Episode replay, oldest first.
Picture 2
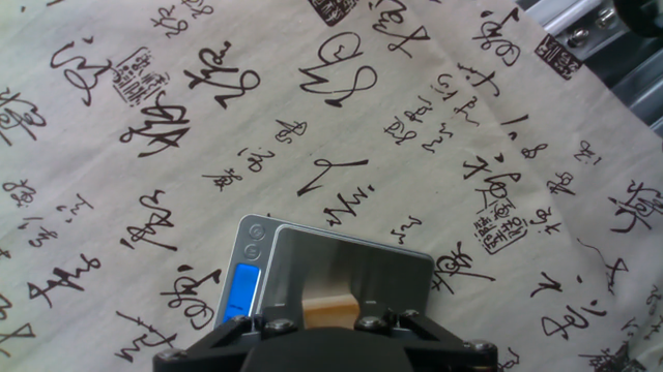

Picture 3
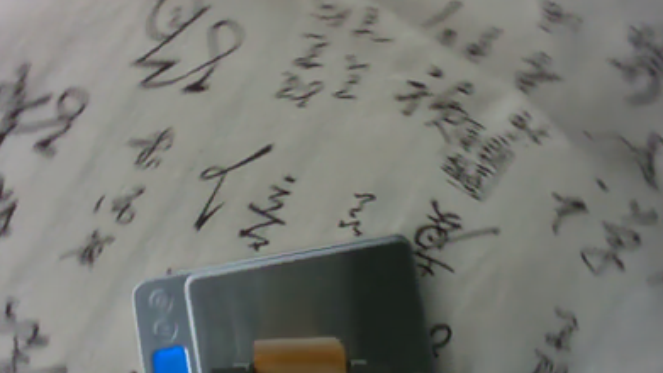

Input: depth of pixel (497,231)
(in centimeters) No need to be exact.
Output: 36
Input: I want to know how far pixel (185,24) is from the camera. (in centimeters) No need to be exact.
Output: 36
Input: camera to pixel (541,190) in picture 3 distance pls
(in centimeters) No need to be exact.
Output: 36
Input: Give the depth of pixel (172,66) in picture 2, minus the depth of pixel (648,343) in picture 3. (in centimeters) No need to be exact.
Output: -6
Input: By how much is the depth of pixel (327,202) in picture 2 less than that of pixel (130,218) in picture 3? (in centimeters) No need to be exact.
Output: 5
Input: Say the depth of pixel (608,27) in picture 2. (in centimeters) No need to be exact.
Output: 32
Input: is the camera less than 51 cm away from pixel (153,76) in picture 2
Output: Yes.
